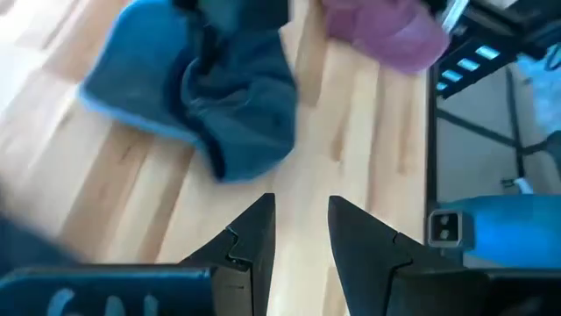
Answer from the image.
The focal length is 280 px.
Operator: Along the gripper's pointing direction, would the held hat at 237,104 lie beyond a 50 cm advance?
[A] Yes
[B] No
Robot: [B]
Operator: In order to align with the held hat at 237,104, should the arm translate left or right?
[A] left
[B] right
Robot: [A]
